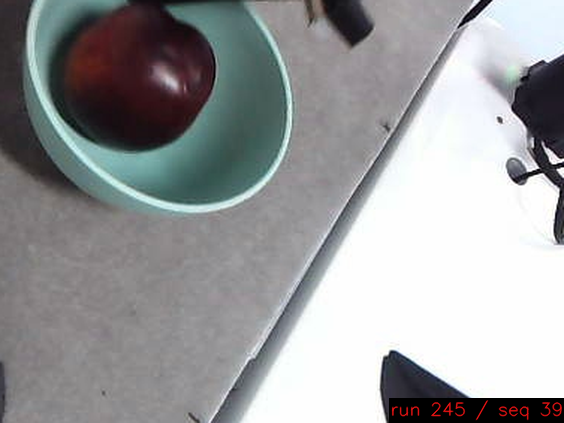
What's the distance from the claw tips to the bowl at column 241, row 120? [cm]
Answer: 21.6 cm
